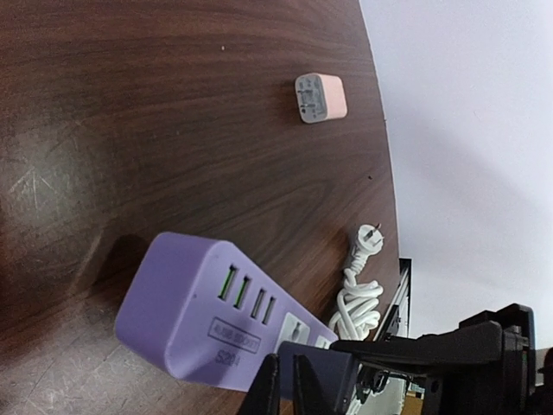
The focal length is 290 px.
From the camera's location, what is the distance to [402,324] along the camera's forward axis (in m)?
0.575

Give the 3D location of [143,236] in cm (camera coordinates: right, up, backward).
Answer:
(-6.9, -1.0, -13.1)

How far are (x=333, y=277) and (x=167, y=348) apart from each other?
0.802ft

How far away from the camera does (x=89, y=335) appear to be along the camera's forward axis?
105mm

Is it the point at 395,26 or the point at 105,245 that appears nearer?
the point at 105,245

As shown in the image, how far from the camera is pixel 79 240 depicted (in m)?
0.105

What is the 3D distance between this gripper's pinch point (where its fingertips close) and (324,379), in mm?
27

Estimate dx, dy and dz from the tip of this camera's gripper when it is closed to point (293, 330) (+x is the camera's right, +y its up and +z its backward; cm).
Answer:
(0.3, -0.4, -4.3)

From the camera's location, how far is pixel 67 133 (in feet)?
0.321

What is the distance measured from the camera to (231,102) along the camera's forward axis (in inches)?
6.99

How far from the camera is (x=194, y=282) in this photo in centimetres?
8.3

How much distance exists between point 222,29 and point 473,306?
0.684m

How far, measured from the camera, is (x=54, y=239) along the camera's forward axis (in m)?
0.095

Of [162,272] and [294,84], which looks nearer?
[162,272]

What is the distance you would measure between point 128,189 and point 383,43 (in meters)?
0.491

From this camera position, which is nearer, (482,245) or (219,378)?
(219,378)

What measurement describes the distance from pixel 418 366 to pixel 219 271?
11.2 cm

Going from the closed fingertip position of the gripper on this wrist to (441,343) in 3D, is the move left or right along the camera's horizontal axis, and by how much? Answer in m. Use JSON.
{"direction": "right", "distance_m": 0.068}

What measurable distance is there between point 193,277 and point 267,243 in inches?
5.02

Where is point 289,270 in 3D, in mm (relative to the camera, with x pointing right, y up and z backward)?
(5, -44, -233)

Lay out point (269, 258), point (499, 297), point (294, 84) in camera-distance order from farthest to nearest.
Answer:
point (499, 297) > point (294, 84) > point (269, 258)

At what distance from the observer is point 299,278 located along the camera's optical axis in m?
0.245

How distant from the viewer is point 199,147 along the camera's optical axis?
158 mm

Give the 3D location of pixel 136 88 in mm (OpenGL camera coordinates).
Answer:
(-74, 64, -123)

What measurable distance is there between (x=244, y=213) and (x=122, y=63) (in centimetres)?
11.9

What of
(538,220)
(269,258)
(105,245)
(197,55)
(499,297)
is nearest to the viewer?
(105,245)

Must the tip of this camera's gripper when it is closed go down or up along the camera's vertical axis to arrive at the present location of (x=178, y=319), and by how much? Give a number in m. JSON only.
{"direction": "up", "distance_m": 0.023}
